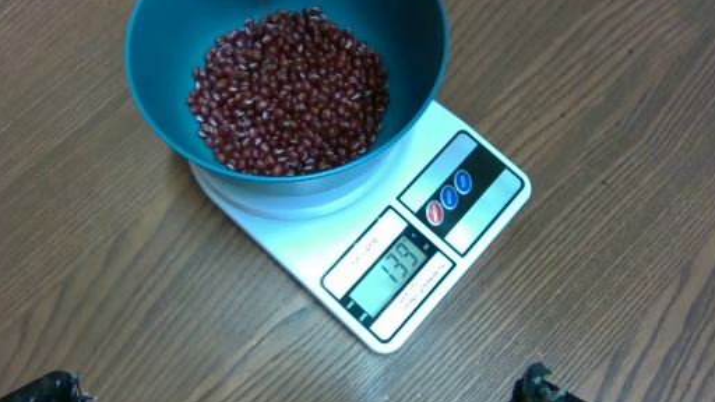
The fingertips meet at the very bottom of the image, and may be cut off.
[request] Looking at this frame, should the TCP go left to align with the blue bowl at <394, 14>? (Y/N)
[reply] N
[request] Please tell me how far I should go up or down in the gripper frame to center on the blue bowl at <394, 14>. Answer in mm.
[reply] up by 74 millimetres
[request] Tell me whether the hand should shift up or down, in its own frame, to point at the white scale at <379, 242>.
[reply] down
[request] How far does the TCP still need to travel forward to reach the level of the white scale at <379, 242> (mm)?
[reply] 181 millimetres
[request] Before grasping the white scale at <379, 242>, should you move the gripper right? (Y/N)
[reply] Y
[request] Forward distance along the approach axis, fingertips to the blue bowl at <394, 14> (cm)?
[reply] 23.3 centimetres
